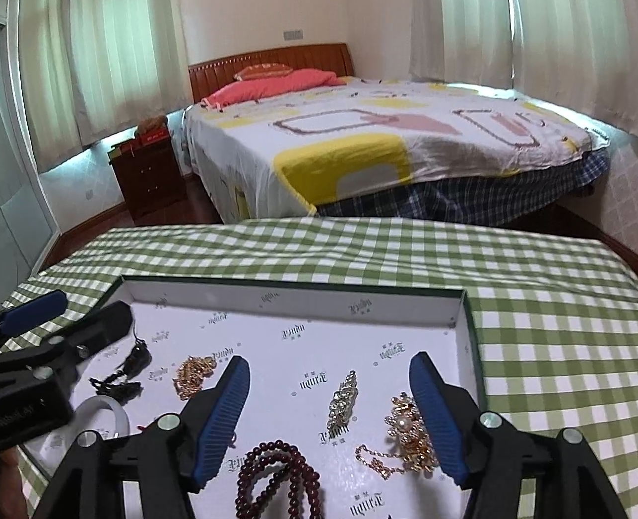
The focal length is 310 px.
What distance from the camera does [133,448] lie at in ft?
0.20

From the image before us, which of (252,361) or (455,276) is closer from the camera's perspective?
(252,361)

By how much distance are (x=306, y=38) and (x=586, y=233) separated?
2530mm

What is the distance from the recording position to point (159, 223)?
1762 mm

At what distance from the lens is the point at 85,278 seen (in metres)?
0.36

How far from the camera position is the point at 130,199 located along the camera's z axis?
5.980ft

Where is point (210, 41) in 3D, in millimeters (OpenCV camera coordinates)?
(-863, -1740, 1843)

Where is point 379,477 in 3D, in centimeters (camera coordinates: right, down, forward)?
(3.3, 12.0, 13.5)

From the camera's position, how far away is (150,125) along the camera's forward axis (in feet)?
5.67

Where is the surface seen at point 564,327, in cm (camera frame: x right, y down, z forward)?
(20.8, 5.2, 19.1)

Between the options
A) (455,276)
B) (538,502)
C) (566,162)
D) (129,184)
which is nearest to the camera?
(538,502)

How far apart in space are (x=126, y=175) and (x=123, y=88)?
72.4 centimetres

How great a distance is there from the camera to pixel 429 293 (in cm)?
20.8

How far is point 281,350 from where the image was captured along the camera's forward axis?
0.728ft

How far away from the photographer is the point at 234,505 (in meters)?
0.13

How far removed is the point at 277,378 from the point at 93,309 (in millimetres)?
203

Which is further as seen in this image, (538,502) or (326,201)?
(326,201)

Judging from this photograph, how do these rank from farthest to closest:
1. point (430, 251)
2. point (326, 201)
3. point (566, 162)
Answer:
point (566, 162) > point (326, 201) > point (430, 251)

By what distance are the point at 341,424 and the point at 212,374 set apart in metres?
0.10

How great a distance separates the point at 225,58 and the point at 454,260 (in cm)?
243.2

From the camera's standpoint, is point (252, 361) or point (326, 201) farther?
point (326, 201)

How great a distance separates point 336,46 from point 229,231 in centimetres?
264.9

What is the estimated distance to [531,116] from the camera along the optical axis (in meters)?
0.83
